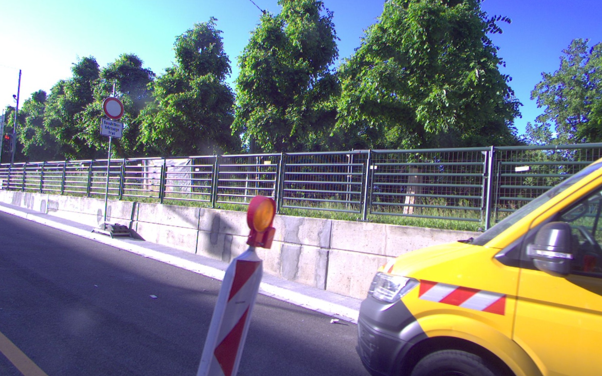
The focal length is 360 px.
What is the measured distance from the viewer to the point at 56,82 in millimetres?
33493

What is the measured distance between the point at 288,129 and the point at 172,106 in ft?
21.6

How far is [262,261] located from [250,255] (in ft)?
1.15

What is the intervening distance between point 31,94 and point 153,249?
39964 millimetres

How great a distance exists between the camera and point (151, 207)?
9356 millimetres

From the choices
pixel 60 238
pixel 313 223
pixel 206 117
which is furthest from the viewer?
pixel 206 117

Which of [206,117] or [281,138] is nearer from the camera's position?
[281,138]

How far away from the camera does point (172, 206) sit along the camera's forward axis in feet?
33.1

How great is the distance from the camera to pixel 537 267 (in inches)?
87.0

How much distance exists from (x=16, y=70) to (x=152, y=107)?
6378mm

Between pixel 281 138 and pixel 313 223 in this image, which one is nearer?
pixel 313 223

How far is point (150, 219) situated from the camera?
368 inches

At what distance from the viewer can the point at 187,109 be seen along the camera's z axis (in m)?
18.5

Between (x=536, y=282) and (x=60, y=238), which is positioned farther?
(x=60, y=238)

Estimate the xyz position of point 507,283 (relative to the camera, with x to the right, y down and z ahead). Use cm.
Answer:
(135, 60, 231)

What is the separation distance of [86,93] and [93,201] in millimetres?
21044

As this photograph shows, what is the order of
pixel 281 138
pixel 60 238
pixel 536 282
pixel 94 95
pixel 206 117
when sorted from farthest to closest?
pixel 94 95 > pixel 206 117 > pixel 281 138 > pixel 60 238 > pixel 536 282

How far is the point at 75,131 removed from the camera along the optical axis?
2720cm

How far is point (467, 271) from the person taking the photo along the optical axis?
2470 millimetres

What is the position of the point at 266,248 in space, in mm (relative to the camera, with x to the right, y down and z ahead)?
(-692, 1175, 7090)

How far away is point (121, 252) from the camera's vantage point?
8.31 meters

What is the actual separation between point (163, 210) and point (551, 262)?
854cm

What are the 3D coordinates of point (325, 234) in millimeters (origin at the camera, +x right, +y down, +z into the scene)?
(428, 811, 6386)
